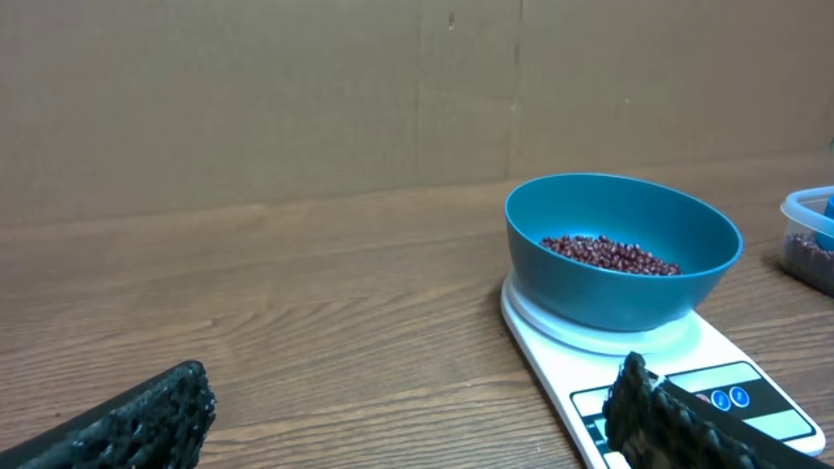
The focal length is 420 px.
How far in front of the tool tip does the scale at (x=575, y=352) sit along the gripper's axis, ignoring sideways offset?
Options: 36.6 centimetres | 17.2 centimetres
17.2 centimetres
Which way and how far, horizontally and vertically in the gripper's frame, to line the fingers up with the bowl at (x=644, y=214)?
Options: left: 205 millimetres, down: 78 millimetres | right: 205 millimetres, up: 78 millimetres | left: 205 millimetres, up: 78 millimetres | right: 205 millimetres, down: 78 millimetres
right: 205 millimetres, down: 78 millimetres
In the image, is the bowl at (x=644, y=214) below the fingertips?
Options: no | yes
no
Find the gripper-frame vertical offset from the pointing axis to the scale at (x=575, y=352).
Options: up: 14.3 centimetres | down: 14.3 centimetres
down: 14.3 centimetres
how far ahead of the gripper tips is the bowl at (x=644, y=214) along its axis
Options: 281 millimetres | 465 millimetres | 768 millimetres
281 millimetres
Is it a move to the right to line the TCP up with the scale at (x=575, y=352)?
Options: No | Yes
Yes
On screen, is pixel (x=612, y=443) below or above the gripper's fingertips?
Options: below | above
below
